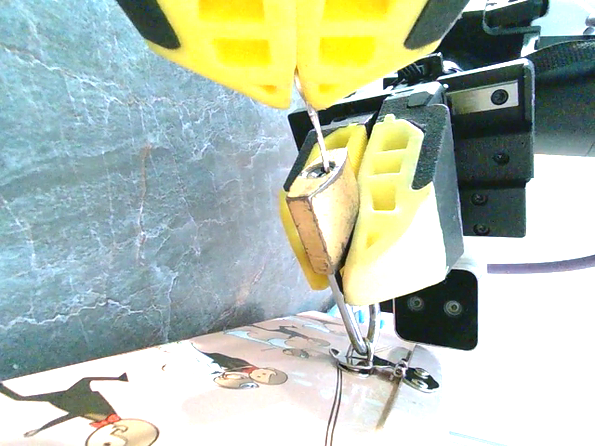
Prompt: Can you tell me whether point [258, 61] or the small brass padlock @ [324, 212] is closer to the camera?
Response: Point [258, 61].

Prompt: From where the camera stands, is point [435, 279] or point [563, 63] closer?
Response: Point [435, 279] is the nearer one.

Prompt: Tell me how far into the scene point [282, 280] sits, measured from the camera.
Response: Its depth is about 25.2 cm.

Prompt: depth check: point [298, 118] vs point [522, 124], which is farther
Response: Point [298, 118] lies farther out.

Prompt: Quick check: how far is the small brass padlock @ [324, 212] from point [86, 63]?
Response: Roughly 8.4 cm.

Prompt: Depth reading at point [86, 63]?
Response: It's roughly 10.8 cm from the lens.

